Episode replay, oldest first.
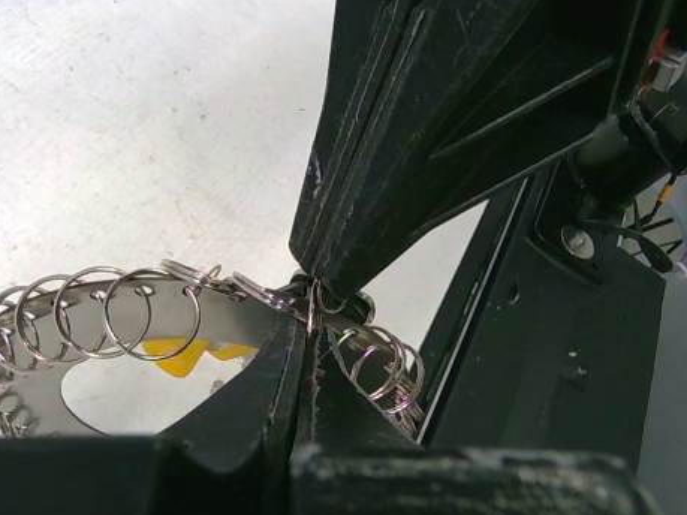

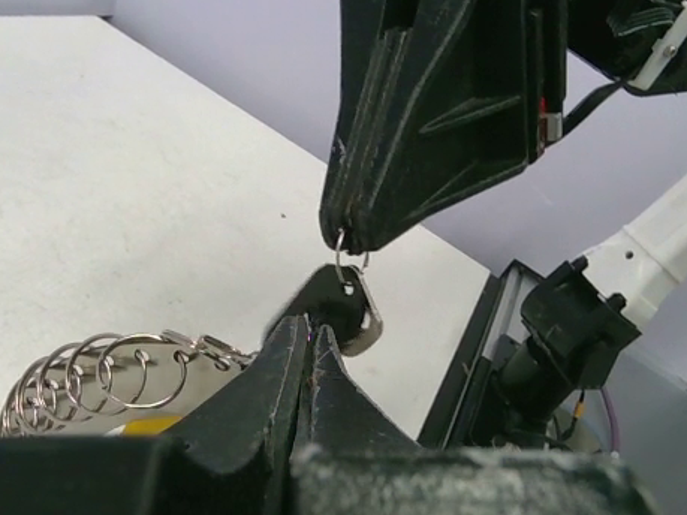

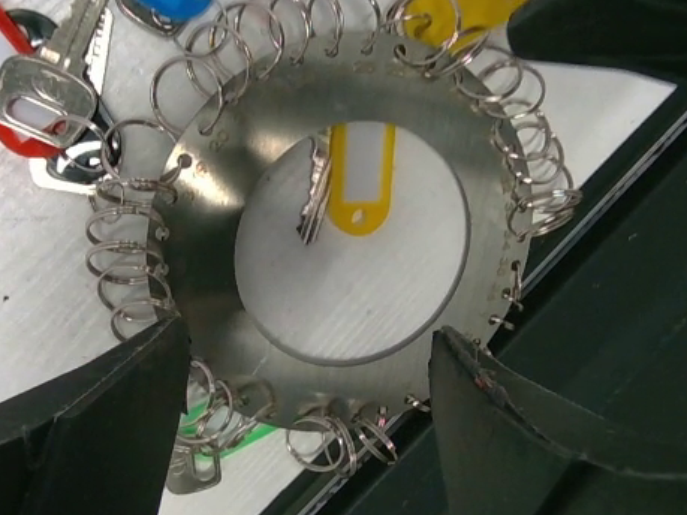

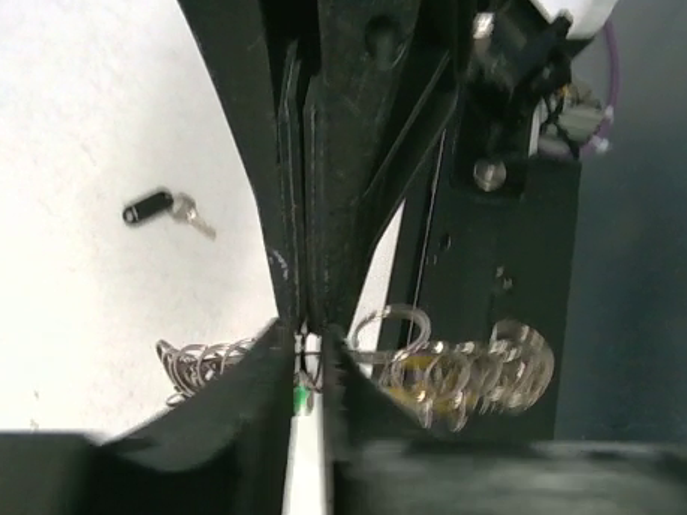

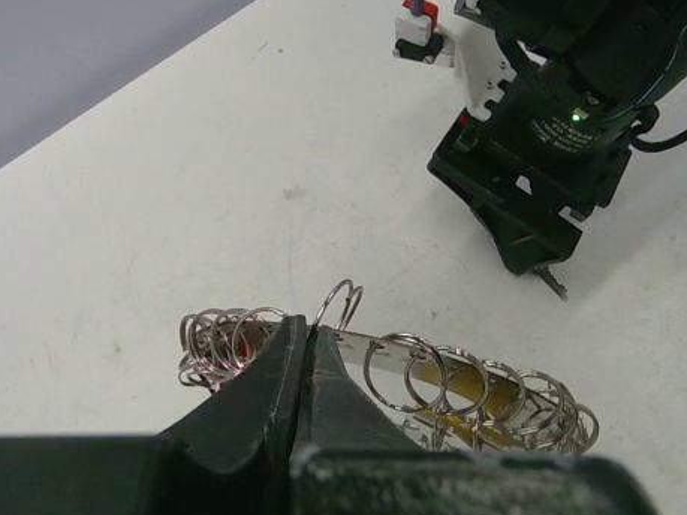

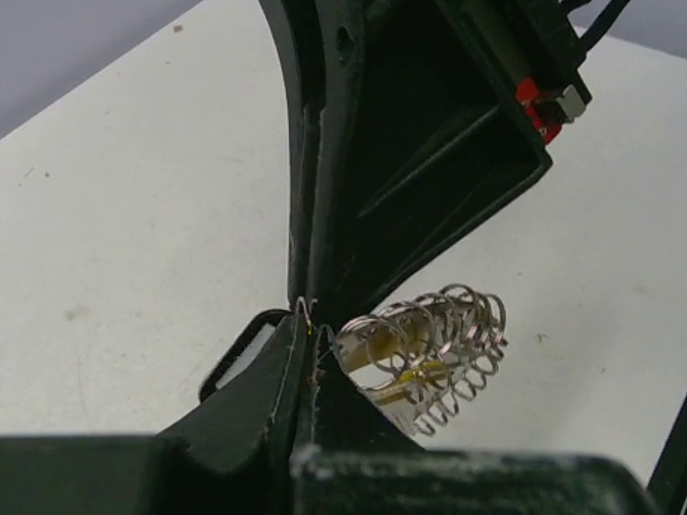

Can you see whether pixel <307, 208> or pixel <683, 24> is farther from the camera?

pixel <683, 24>

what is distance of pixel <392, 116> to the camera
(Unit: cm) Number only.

15.5

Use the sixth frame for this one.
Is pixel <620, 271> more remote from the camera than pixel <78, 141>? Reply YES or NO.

NO

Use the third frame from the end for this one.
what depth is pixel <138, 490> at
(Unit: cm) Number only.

4.3

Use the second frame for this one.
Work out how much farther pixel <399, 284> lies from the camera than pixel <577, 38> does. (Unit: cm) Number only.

40.4

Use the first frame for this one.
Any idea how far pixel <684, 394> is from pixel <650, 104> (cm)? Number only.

20.8

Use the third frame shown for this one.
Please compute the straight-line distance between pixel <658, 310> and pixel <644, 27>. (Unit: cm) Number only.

15.5

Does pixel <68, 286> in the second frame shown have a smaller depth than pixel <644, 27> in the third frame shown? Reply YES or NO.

NO

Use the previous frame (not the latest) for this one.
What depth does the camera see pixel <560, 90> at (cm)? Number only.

29.8

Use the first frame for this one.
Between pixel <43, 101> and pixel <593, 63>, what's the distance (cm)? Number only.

31.0

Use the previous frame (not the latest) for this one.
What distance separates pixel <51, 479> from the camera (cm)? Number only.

3.2

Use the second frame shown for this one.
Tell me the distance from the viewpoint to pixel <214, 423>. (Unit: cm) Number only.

8.2

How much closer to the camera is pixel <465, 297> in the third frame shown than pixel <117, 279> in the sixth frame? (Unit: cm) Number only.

29.5

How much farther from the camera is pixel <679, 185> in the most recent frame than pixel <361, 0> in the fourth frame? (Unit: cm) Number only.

45.1

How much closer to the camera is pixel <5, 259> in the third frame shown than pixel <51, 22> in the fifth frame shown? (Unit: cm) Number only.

39.1

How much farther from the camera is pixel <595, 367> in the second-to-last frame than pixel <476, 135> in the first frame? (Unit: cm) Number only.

26.5

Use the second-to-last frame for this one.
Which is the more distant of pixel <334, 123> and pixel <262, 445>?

pixel <334, 123>

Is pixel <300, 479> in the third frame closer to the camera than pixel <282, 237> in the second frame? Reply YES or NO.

YES

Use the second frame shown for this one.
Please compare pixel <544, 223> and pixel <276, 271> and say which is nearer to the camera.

pixel <276, 271>

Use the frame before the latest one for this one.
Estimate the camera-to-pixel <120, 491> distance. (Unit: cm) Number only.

3.2

